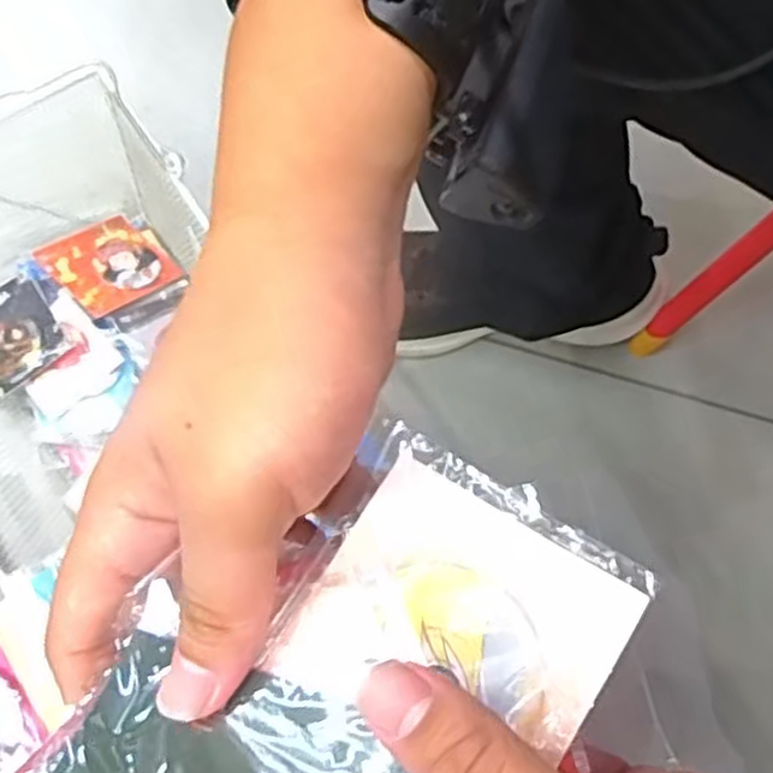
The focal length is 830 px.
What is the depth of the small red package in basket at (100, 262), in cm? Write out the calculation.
Opposite edges: (32, 256), (186, 285)
Physical size ≈ 13.7 cm
Apparent size = √((186 − 32)² + (285 − 256)²) = 157 px
Depth = focal length × physical size / apparent size = 830 × 13.7 / 157 = 72.4 cm
